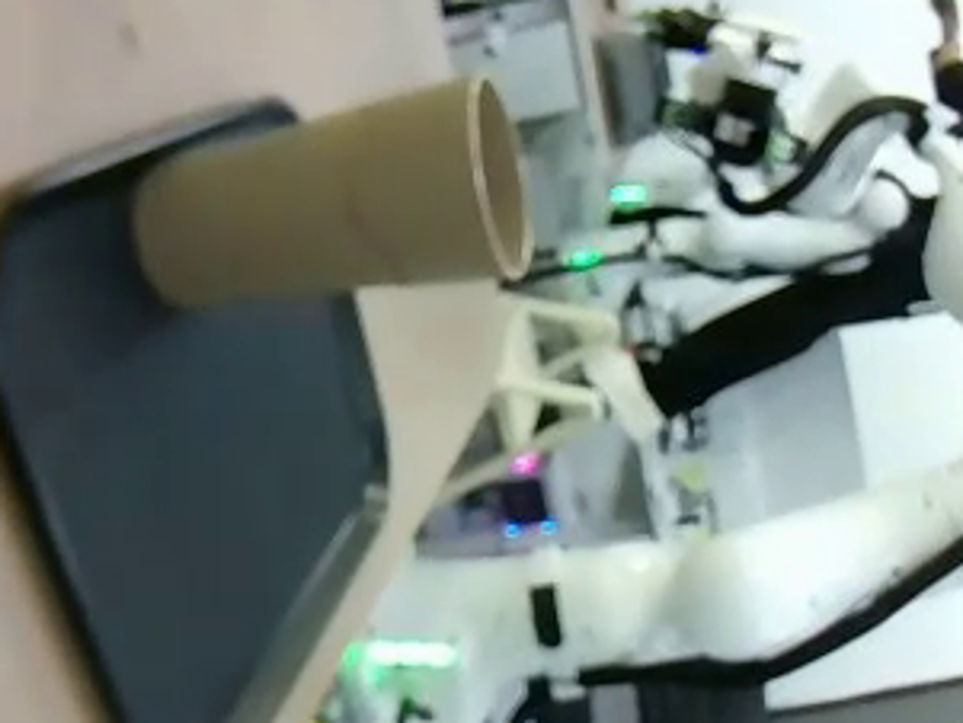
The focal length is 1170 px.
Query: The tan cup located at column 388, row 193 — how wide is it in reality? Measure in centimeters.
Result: 7.0cm
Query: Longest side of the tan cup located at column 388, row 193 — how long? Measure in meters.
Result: 0.169m
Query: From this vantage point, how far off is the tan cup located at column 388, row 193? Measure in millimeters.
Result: 450mm
